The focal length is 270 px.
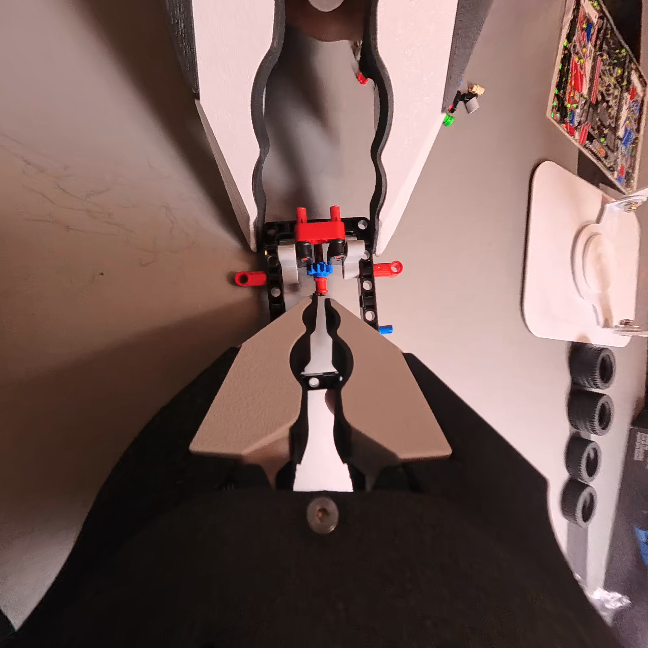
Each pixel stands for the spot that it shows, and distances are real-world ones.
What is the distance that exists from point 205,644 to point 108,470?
122 millimetres

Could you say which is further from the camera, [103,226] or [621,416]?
[621,416]

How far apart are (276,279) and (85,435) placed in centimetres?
11.0

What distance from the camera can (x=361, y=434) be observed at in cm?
6.8

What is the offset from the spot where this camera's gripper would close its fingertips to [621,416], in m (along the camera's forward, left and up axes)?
(0.189, -0.374, -0.131)

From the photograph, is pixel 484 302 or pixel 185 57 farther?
pixel 484 302

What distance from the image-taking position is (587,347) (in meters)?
0.282

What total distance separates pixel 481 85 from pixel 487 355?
0.731ft

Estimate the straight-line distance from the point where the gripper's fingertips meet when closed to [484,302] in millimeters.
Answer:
156

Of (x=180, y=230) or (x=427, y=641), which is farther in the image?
(x=180, y=230)

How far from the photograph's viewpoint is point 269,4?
3.26 inches

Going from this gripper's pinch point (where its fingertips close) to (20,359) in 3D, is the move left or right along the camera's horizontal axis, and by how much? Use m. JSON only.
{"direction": "left", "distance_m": 0.124}

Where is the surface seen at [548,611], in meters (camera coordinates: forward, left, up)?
(0.039, -0.032, -0.042)

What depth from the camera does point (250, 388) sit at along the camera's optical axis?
3.15 inches

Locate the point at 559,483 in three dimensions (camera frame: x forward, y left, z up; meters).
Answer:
(0.283, -0.245, -0.166)

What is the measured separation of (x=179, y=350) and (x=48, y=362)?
0.160 feet

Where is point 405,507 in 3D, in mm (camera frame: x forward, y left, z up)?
(51, -15, -34)

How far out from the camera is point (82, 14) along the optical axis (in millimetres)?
117

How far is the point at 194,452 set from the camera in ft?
0.209

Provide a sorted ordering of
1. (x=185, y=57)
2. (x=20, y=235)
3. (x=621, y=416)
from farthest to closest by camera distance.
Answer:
(x=621, y=416)
(x=20, y=235)
(x=185, y=57)

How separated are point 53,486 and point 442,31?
22.5 centimetres

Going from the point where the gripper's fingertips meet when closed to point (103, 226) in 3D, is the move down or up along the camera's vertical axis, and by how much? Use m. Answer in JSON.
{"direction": "up", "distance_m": 0.029}

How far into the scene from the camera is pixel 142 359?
12.8 cm

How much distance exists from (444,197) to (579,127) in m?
0.223

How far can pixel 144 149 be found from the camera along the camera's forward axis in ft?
0.418

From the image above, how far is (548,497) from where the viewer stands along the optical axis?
0.275 m

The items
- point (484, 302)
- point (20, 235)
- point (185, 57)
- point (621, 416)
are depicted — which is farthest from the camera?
point (621, 416)
